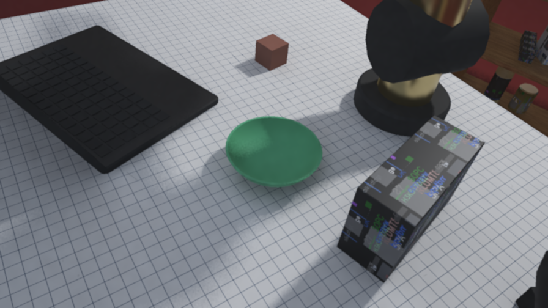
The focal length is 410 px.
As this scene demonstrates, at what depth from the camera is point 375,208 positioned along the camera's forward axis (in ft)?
1.27

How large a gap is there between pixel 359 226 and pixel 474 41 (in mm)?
302

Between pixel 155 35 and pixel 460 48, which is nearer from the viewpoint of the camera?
pixel 460 48

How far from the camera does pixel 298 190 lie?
519mm

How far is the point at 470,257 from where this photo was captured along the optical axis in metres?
0.47

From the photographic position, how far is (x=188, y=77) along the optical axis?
666 mm

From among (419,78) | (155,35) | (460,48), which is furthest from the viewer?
(155,35)

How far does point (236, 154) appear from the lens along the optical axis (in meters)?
0.54

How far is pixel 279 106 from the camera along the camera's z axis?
63.3cm

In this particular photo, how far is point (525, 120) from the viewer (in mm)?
1715

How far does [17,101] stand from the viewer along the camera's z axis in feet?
1.22

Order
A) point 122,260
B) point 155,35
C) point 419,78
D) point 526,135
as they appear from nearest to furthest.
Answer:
point 122,260 < point 419,78 < point 526,135 < point 155,35

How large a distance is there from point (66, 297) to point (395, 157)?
0.35m

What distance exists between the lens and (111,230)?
456mm

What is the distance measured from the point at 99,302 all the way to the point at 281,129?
30.4cm

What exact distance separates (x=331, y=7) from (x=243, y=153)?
1.606 feet

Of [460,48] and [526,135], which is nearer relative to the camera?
[460,48]

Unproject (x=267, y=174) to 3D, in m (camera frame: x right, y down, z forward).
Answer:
(-0.008, 0.026, 0.528)

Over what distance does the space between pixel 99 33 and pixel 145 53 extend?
102 mm

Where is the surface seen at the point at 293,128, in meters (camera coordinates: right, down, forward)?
(0.026, -0.035, 0.564)

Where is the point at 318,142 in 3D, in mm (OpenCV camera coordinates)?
(59, -16, 537)

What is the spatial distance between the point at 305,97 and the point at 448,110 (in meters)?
0.21

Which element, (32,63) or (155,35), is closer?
(32,63)
